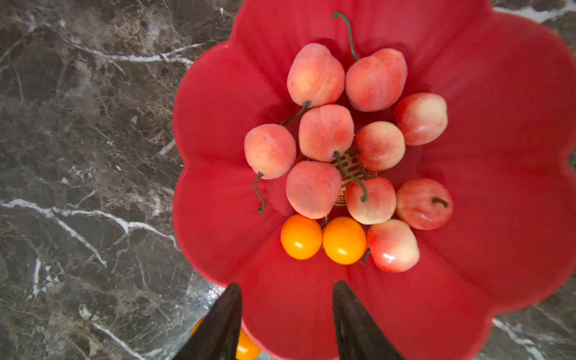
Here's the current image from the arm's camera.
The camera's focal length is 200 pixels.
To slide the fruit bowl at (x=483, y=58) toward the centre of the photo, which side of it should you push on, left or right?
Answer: right
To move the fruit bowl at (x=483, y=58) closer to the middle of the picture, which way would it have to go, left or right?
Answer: left
